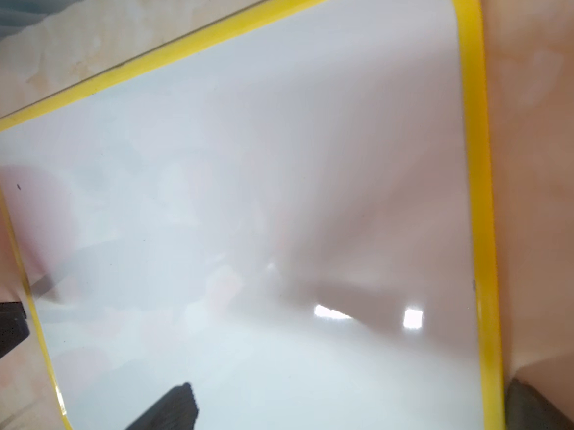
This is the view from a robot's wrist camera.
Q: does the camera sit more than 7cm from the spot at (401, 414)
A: yes
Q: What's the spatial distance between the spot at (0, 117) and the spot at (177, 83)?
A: 16.5cm
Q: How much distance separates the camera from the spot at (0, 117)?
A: 24.0cm
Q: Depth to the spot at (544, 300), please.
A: 7.8cm
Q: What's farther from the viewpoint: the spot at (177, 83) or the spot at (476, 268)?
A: the spot at (177, 83)
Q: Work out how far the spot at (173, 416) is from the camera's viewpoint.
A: 9.5cm
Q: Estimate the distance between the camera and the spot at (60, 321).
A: 24.9cm
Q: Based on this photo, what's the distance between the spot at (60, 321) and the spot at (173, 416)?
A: 19.5cm
